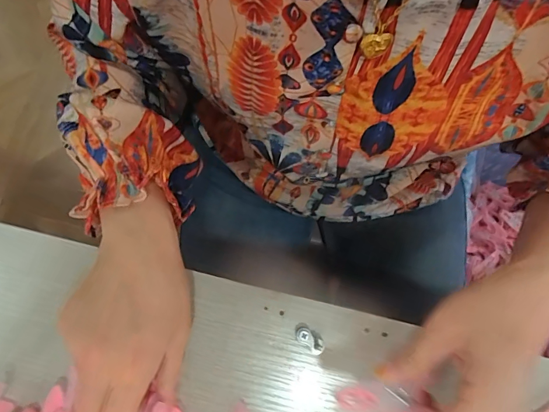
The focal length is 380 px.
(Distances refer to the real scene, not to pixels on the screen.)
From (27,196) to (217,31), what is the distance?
42.17 inches

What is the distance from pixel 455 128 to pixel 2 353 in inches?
15.47

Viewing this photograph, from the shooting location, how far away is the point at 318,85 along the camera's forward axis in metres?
0.26

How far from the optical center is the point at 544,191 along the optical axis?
30.8 centimetres

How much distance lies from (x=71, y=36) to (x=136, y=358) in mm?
255

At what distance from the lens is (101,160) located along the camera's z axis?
29.1cm

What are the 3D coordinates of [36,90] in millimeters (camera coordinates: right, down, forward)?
(-790, -382, 1269)

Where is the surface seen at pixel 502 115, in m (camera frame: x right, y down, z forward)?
(0.167, -0.067, 0.280)

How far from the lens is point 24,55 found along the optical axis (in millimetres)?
1256

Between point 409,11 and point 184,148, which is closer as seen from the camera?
point 409,11

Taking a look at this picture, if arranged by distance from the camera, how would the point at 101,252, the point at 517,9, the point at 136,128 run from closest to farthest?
the point at 517,9, the point at 101,252, the point at 136,128

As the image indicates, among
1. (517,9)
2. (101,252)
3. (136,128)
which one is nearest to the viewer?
(517,9)

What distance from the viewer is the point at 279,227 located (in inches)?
20.19

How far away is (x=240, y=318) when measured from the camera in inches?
12.11

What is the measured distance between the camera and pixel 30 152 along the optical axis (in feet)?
3.80

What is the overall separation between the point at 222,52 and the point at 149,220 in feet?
0.42

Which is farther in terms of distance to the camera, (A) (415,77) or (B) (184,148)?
(B) (184,148)

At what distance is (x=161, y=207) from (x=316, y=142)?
13.6cm

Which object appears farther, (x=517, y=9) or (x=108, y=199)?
(x=108, y=199)

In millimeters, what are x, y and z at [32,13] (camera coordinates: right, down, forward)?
(-814, -647, 1287)

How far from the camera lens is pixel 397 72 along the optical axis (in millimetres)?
235

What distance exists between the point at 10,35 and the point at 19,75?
13.0 centimetres

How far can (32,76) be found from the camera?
126.5cm
